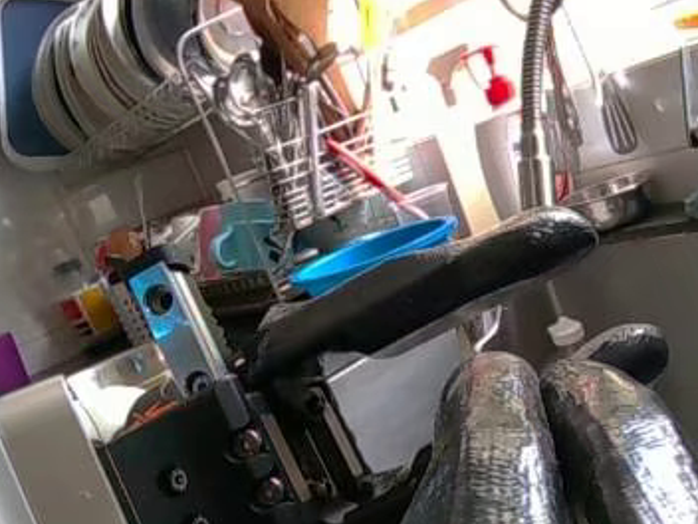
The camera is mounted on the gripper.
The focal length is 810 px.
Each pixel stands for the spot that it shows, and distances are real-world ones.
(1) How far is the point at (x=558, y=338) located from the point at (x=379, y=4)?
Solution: 0.409 metres
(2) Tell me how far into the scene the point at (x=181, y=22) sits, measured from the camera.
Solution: 0.883 metres
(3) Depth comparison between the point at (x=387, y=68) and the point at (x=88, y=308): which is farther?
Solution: the point at (x=88, y=308)
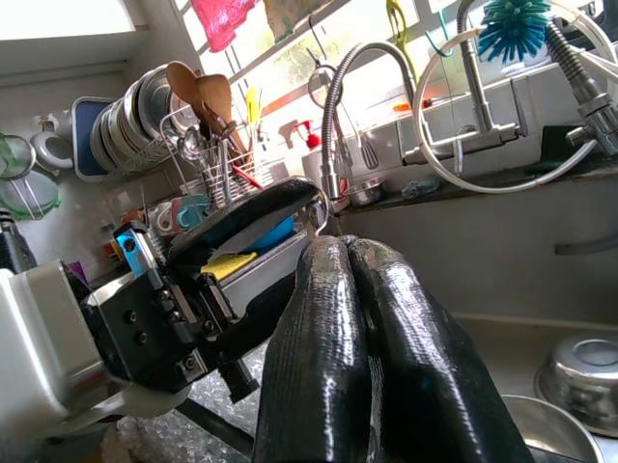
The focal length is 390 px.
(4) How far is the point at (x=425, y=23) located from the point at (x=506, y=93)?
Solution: 0.176 metres
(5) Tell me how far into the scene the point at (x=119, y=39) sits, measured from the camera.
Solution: 1.016 metres
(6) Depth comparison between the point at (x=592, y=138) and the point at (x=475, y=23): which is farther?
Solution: the point at (x=475, y=23)
